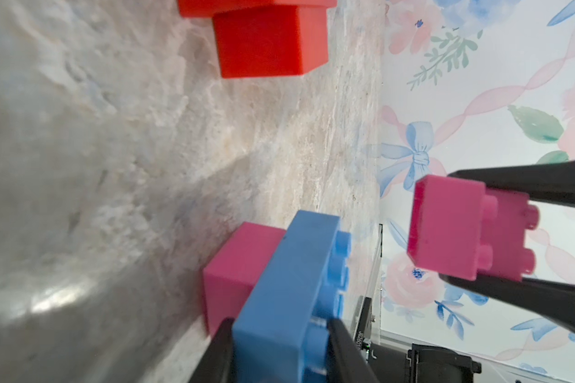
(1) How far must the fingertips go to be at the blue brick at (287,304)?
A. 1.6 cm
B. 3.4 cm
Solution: A.
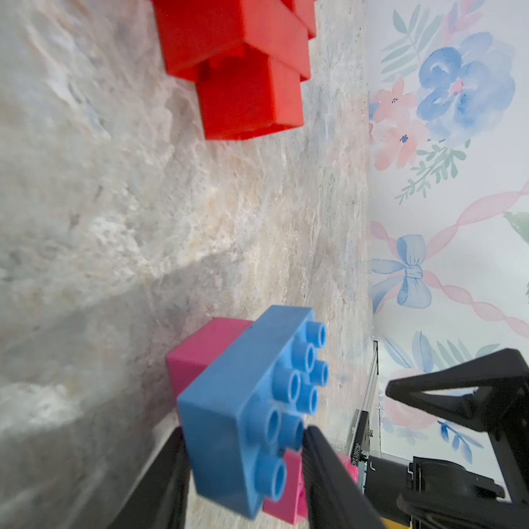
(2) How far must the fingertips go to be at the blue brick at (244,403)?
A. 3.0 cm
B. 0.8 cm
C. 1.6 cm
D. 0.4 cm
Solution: A.
